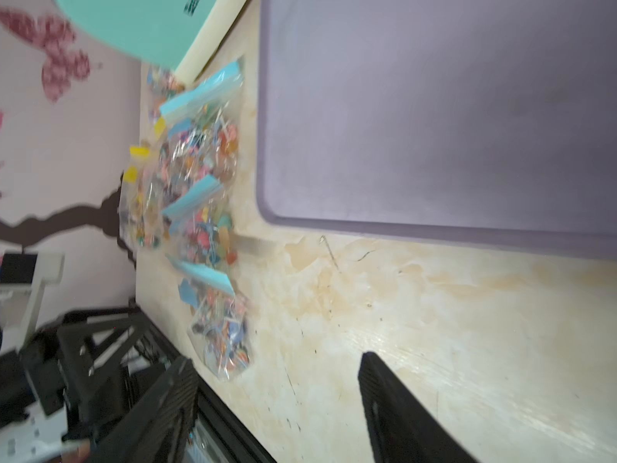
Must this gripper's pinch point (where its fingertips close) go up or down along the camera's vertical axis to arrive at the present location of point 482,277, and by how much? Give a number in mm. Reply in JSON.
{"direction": "up", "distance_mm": 22}

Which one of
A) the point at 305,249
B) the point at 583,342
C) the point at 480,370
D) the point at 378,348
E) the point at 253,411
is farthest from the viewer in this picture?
the point at 253,411

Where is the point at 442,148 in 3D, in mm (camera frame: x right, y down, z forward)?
(86, -51, 181)

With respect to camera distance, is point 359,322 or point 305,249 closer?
point 359,322

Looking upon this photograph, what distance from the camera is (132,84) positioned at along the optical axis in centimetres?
60.3

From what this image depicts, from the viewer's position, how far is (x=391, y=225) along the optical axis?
20.3 cm

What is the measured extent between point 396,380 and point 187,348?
0.448 m

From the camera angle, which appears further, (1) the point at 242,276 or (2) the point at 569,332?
(1) the point at 242,276

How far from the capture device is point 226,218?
0.341 m

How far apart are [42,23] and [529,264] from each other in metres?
0.861

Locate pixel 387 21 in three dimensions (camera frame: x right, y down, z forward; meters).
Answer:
(0.058, -0.148, 0.201)

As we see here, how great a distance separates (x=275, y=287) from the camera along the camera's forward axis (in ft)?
0.945

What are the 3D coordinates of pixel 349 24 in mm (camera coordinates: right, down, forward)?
(34, -163, 221)

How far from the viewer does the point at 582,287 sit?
0.147 meters

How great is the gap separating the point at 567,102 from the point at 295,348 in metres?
0.258

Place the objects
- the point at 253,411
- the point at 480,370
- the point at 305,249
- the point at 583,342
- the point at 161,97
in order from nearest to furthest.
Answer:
1. the point at 583,342
2. the point at 480,370
3. the point at 305,249
4. the point at 253,411
5. the point at 161,97

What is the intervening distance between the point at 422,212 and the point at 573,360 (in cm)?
9.9

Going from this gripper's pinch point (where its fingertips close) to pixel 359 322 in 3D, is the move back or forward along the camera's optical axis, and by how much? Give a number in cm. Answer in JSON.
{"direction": "forward", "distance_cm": 12.9}

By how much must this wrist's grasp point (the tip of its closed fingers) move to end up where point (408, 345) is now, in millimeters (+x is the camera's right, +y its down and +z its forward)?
(82, 28, 104)

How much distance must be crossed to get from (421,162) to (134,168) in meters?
0.592

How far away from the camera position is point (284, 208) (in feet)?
0.901

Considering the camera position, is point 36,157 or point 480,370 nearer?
point 480,370

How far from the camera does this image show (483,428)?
17.4cm

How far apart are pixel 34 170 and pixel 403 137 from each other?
0.727 metres

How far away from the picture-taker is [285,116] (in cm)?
27.2

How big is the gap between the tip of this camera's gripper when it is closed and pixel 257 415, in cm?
27.1

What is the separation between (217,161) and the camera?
0.338 metres
